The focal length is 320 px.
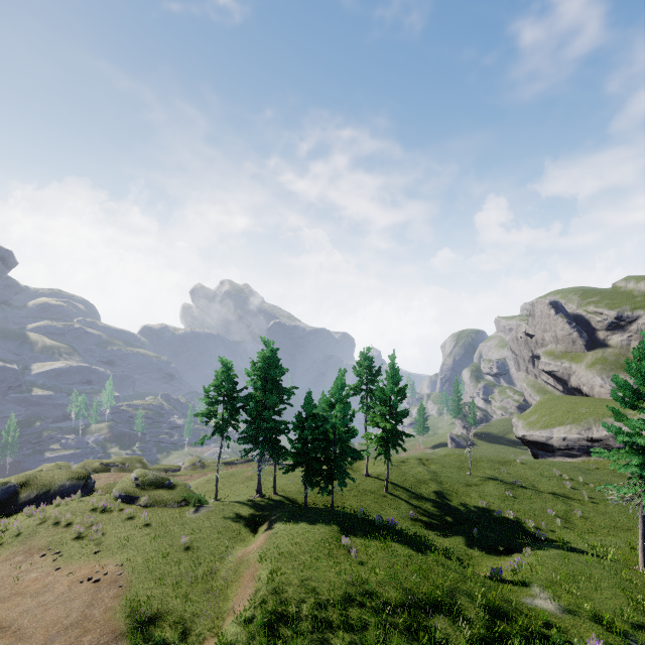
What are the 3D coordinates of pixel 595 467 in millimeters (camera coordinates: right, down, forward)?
(34129, 18106, 40375)

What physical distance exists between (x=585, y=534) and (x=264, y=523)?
25272mm

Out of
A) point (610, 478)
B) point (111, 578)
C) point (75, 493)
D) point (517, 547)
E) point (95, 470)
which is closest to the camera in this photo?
point (111, 578)

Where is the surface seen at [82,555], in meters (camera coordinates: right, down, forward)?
(-14.94, 14.50, 20.05)

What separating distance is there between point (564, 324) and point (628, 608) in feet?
207

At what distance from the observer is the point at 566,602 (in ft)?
52.6

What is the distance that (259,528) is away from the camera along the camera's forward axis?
74.4 feet

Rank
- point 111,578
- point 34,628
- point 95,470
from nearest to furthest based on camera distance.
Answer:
point 34,628, point 111,578, point 95,470

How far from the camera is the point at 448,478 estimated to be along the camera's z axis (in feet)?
115

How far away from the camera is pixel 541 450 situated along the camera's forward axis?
51750mm

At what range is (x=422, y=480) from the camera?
33969 millimetres

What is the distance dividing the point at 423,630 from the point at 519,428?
5134 cm

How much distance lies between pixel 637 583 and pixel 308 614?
61.9ft

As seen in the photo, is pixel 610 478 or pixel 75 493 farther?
pixel 610 478

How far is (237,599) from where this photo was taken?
16.2 meters

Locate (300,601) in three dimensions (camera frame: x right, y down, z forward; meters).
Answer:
(-0.99, 12.72, 14.72)

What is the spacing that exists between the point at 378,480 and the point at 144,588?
22.3 metres

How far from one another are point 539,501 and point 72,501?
135ft

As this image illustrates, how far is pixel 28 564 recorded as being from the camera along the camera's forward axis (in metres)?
19.8

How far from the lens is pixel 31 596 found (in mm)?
16906

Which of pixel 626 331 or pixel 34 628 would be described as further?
pixel 626 331

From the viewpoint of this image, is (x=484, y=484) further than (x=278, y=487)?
Yes

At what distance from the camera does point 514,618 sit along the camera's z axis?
14555 mm
